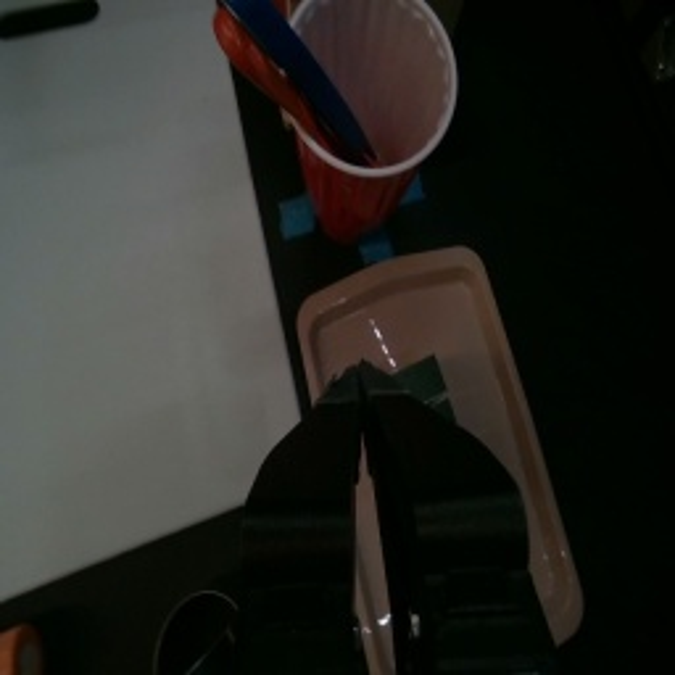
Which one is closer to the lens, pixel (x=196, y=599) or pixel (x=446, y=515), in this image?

pixel (x=446, y=515)

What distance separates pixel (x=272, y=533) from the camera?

7.1 cm

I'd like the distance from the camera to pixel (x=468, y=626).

6.6 cm

